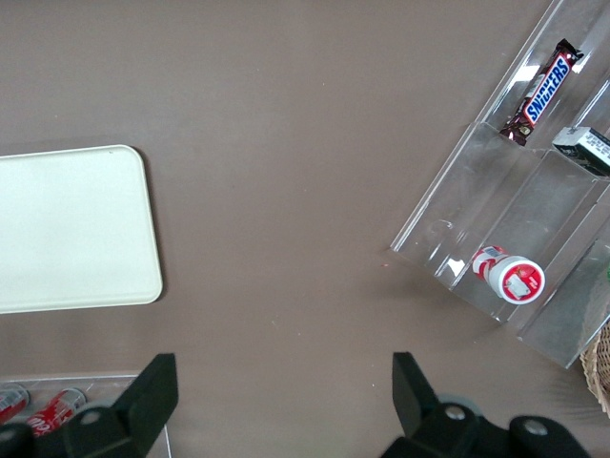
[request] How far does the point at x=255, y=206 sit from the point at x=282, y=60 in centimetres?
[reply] Approximately 22.2 cm
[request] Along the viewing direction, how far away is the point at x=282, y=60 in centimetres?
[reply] Approximately 56.1 cm
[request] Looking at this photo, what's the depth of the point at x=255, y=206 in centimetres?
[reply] Approximately 60.1 cm
